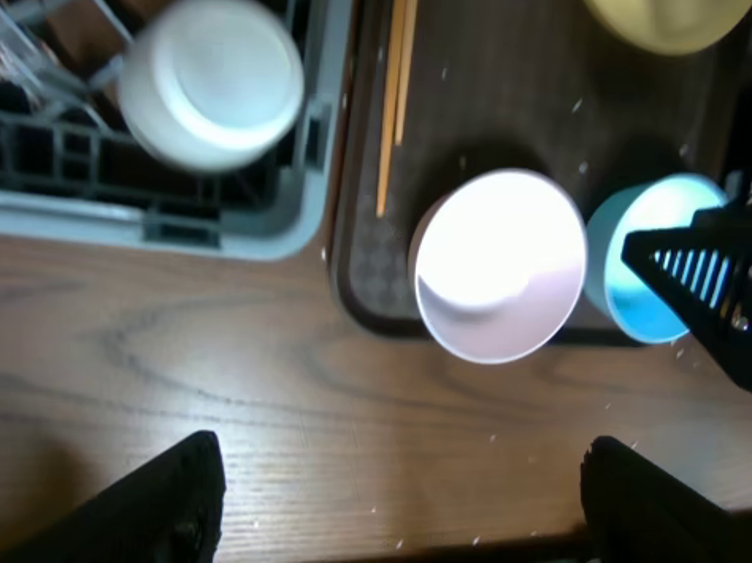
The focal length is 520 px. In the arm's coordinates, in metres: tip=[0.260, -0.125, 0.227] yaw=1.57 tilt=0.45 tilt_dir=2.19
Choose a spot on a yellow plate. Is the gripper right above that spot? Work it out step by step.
Yellow plate: at (671, 22)
Spot straight below the gripper: (258, 260)
Gap right in the image: about 0.298 m
Gap up in the image: about 0.163 m
Image right, in the arm's axes = (cos(yaw), sin(yaw)) = (cos(1.57), sin(1.57)) = (0.001, 1.000)
Image up, in the arm's axes = (-sin(yaw), cos(yaw)) = (-1.000, 0.001)
Move = gap right * image right + gap up * image up = 0.298 * (0.001, 1.000) + 0.163 * (-1.000, 0.001) = (-0.163, 0.298) m
Target = tip + move = (0.260, -0.125) + (-0.163, 0.298) = (0.097, 0.173) m
Distance to move = sqrt((-0.163)^2 + 0.298^2) = 0.340 m
Lined up (within 0.02 m)? 0.340 >= 0.02, so no
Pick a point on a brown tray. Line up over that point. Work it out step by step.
Brown tray: at (516, 54)
Spot straight below the gripper: (258, 260)
Gap right in the image: about 0.170 m
Gap up in the image: about 0.131 m
Image right, in the arm's axes = (cos(yaw), sin(yaw)) = (cos(1.57), sin(1.57)) = (0.001, 1.000)
Image up, in the arm's axes = (-sin(yaw), cos(yaw)) = (-1.000, 0.001)
Move = gap right * image right + gap up * image up = 0.170 * (0.001, 1.000) + 0.131 * (-1.000, 0.001) = (-0.131, 0.170) m
Target = tip + move = (0.260, -0.125) + (-0.131, 0.170) = (0.129, 0.045) m
Distance to move = sqrt((-0.131)^2 + 0.170^2) = 0.215 m
Already lined up (within 0.02 m)? 0.215 >= 0.02, so no
